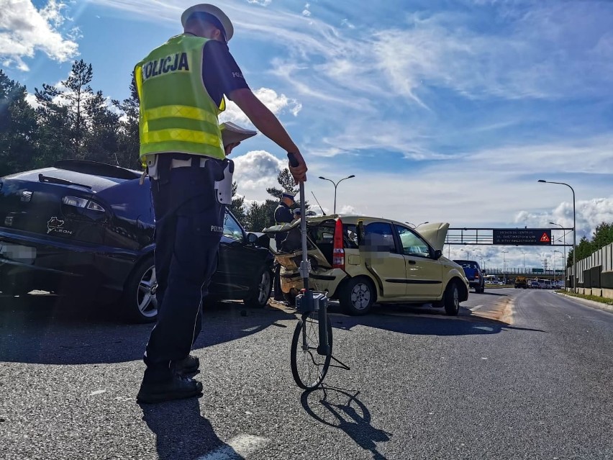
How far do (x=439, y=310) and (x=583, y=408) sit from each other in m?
7.29

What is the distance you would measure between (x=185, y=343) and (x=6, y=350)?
5.87 ft

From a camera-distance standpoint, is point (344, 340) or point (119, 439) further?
point (344, 340)

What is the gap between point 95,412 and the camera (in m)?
2.60

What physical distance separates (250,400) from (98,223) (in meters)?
2.84

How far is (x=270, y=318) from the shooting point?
684 centimetres

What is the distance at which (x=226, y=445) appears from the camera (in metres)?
2.30

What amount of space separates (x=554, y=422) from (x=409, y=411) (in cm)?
82

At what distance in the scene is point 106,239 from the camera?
16.7 ft

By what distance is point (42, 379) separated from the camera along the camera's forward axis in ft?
10.3

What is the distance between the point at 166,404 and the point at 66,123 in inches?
1926

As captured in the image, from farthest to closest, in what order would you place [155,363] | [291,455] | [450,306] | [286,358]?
[450,306] → [286,358] → [155,363] → [291,455]

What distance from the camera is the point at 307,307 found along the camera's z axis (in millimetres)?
3465

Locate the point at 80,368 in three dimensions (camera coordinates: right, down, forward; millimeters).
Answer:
(-1500, 918, 3475)

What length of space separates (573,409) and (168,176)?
2.87 meters

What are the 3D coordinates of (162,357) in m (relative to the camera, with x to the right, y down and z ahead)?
(-0.79, 0.70, 2.87)

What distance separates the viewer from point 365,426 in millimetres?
2727

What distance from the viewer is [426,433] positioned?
8.83 ft

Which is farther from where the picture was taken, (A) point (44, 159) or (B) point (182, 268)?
(A) point (44, 159)

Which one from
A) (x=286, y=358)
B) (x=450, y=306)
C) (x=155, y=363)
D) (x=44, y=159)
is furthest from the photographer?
(x=44, y=159)

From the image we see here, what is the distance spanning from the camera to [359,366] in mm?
4164

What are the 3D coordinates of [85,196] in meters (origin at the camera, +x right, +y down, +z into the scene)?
(-2.13, -0.32, 5.03)

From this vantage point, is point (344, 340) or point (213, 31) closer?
point (213, 31)
